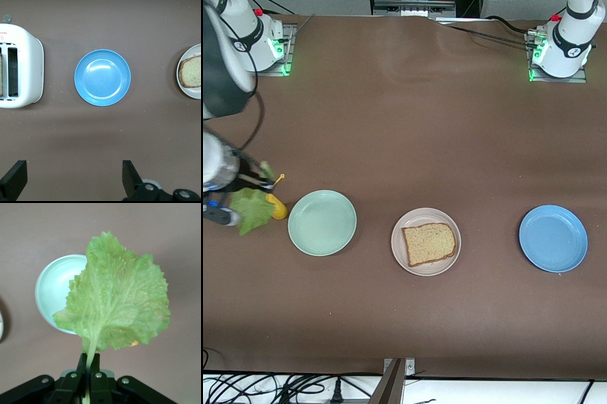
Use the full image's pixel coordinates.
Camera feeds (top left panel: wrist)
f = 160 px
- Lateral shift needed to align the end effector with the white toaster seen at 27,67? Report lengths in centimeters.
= left 14.4
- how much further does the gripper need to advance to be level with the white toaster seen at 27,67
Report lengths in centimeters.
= 27.9
